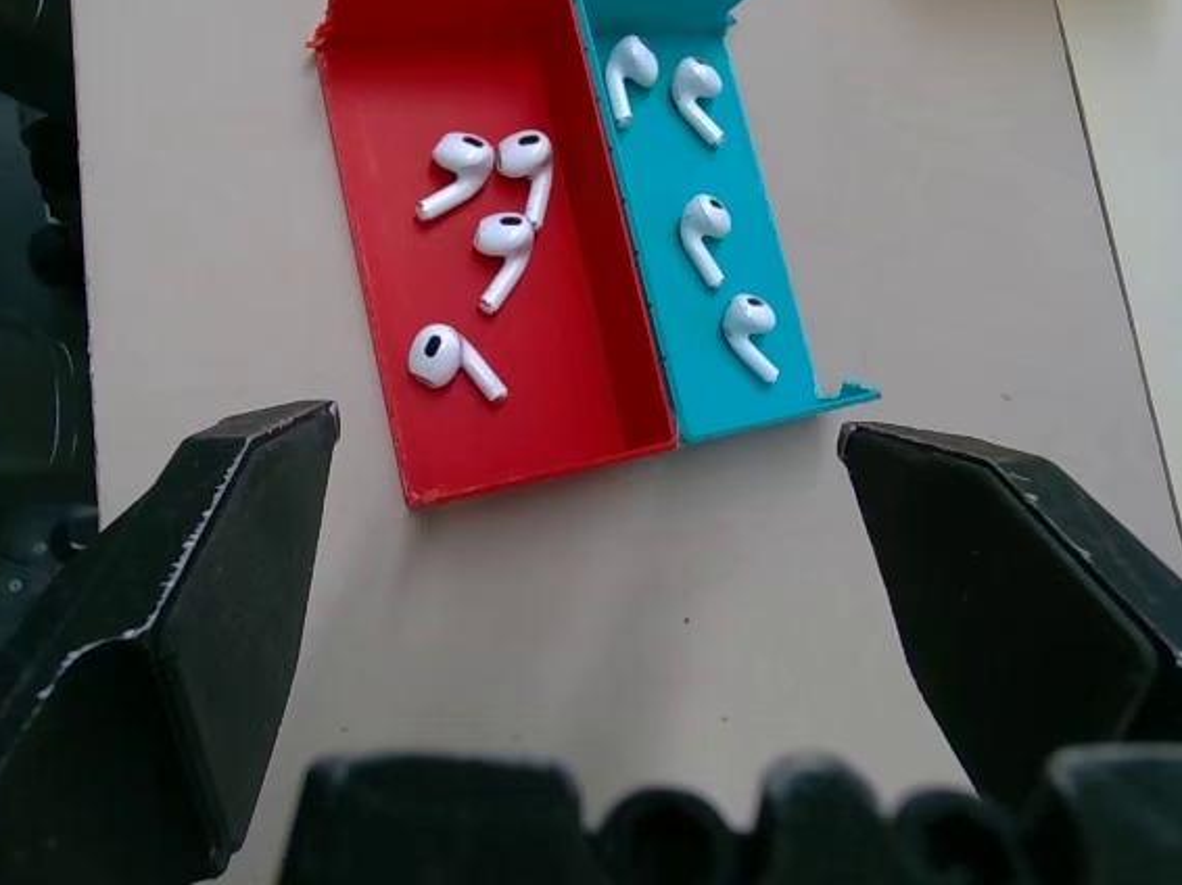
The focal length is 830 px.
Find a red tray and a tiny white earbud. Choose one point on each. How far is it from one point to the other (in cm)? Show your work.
Red tray: pixel (427, 55), depth ≈ 25.4 cm
Tiny white earbud: pixel (696, 82), depth ≈ 27.5 cm
Gap in the image plane ≈ 8.7 cm
Depth gap = 27.5 − 25.4 = 2.1 cm
Total distance = √(gap in the image plane² + depth gap²) = √(8.7² + 2.1²) = 8.9 cm
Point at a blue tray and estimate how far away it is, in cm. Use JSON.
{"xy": [681, 17], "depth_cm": 27.9}
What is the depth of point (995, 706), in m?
0.074
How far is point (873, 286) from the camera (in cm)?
29.5
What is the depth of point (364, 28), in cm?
24.0
